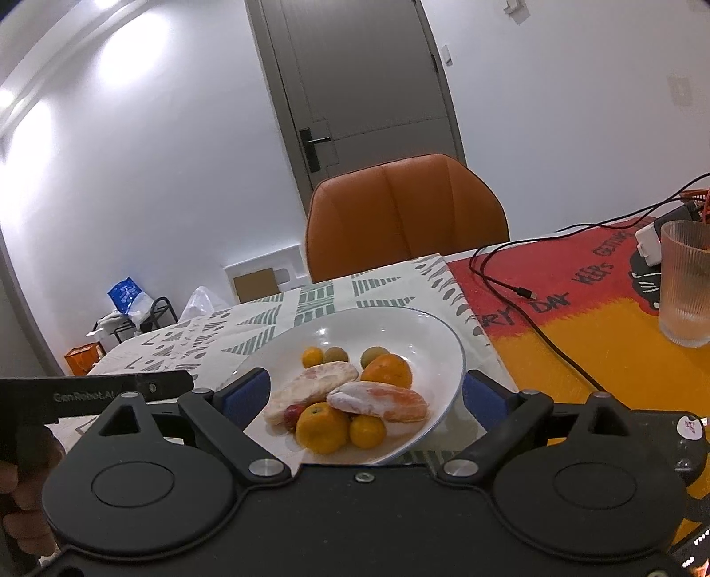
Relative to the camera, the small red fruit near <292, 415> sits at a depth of 23.9 cm.
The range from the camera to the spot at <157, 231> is 163.3 cm.
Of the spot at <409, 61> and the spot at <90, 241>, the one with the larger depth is the spot at <90, 241>.
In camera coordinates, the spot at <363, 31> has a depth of 130.7 cm.
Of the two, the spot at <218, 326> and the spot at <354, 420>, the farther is the spot at <218, 326>.
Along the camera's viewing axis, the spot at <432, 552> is 3.6 cm out.
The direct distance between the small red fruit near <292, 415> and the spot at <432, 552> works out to 22.1 cm.
